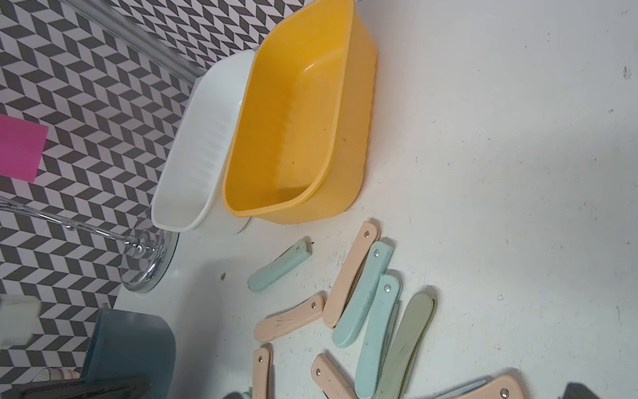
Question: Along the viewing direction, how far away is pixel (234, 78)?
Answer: 58.6 cm

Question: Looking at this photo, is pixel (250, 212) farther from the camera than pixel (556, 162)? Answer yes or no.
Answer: yes

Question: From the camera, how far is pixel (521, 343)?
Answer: 20.0 cm

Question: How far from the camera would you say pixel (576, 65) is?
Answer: 23.9 cm

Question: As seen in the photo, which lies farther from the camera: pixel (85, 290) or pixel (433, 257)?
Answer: pixel (85, 290)

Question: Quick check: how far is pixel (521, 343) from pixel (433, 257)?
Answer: 8.5 cm

